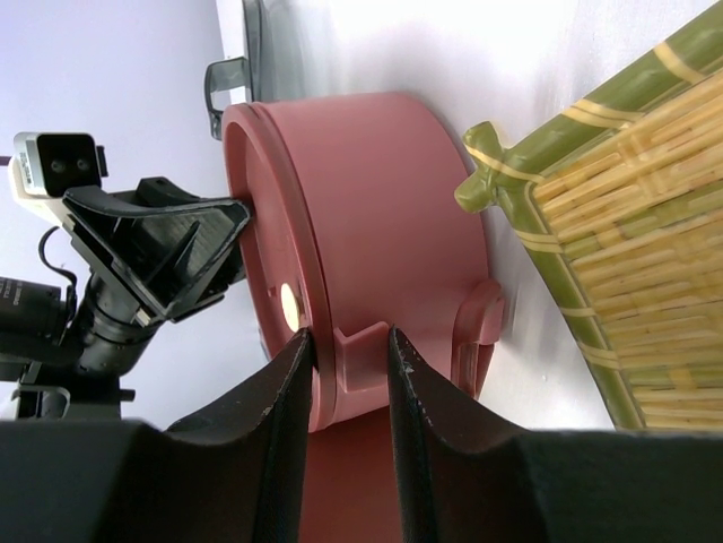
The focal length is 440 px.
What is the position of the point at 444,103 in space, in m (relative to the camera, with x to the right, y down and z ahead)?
(0.032, -0.066, 0.168)

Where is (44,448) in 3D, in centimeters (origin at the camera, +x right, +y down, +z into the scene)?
(-2.3, 1.3, 3.2)

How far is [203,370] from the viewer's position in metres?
0.82

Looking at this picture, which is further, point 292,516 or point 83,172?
point 83,172

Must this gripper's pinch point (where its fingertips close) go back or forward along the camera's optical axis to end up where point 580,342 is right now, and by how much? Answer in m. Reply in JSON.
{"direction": "back", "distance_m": 0.036}

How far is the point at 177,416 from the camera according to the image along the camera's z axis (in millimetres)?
841

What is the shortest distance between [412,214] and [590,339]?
0.219 ft

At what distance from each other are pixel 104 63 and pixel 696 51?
2.220 ft

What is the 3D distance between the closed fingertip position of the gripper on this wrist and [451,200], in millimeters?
58

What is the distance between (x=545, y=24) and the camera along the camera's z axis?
0.12 meters

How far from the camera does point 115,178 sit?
631mm

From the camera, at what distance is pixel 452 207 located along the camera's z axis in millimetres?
154

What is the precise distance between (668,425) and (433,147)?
0.11m

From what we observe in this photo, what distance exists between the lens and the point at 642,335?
0.10m

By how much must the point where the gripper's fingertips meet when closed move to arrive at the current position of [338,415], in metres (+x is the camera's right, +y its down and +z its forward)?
(-0.005, 0.030, 0.010)

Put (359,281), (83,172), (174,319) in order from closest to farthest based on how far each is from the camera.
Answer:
(359,281)
(174,319)
(83,172)

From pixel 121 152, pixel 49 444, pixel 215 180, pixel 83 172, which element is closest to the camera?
pixel 49 444

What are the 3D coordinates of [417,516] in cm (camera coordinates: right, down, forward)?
(1.0, 4.2, 7.6)

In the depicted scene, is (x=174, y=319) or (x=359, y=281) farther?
(x=174, y=319)

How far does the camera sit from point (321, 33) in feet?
0.87

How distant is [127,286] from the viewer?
0.881ft

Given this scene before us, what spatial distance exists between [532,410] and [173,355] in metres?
0.75

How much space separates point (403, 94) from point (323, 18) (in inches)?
4.56

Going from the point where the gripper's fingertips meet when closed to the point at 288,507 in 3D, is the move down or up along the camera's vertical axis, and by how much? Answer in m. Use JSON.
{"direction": "down", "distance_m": 0.023}

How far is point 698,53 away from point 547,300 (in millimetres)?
80

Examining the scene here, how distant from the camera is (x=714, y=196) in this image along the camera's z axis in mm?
81

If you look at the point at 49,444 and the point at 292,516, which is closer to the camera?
the point at 49,444
